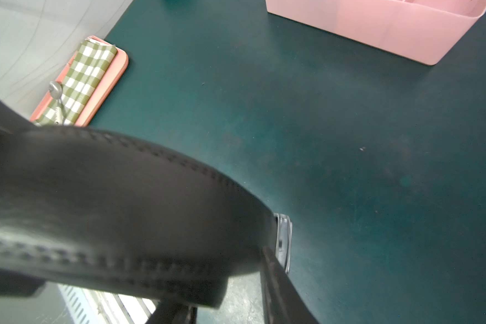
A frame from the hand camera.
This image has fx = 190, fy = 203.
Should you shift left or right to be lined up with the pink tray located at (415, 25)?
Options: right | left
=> right
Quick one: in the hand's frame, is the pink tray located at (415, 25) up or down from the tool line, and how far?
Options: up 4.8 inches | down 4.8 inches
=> up 4.8 inches
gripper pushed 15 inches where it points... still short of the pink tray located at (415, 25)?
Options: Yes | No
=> No
